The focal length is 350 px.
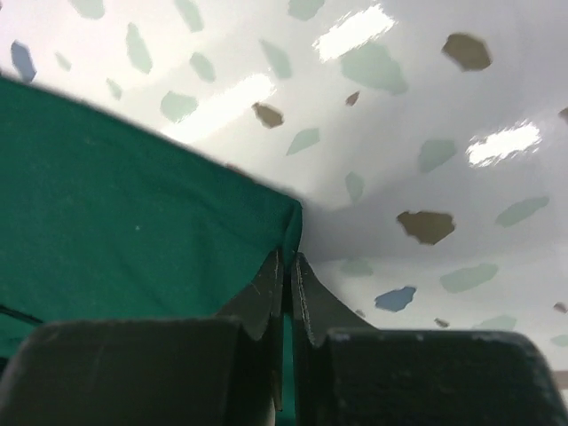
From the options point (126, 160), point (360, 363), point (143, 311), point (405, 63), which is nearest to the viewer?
point (360, 363)

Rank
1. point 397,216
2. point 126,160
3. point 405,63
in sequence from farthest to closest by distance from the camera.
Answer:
point 126,160 > point 397,216 > point 405,63

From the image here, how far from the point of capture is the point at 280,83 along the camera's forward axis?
0.121 m

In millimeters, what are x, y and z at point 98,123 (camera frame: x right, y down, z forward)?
(-84, -41, 151)

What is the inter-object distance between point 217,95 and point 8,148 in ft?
0.405

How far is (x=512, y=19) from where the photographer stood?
93mm

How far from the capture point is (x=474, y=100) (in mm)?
105

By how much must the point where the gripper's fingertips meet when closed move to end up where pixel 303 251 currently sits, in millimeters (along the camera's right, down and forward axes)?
(7, -3, 4)

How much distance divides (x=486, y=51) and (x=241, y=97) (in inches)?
3.12

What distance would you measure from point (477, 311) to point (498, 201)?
5.0 centimetres

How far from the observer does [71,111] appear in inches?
5.98

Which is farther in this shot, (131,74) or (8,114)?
(8,114)

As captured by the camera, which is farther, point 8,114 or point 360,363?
point 8,114

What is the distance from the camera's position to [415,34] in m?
0.101

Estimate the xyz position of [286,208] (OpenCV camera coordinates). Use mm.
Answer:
(-2, -4, 141)

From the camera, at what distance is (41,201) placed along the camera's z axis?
0.189 meters

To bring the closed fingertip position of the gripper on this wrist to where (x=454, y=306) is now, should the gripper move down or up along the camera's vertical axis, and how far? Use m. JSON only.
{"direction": "down", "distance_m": 0.018}

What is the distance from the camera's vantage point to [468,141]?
0.364ft

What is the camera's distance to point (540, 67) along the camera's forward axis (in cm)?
9.6

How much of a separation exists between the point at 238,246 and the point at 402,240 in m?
0.071

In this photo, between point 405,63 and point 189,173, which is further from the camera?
point 189,173

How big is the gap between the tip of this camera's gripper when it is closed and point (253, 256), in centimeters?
1.8

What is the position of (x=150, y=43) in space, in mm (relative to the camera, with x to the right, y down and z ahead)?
(-52, -65, 129)

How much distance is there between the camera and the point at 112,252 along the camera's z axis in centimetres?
19.0

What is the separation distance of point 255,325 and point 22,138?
0.166 meters

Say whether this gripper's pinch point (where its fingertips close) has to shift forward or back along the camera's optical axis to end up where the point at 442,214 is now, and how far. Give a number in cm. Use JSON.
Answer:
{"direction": "back", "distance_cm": 2.4}

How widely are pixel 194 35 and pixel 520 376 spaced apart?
0.132 m
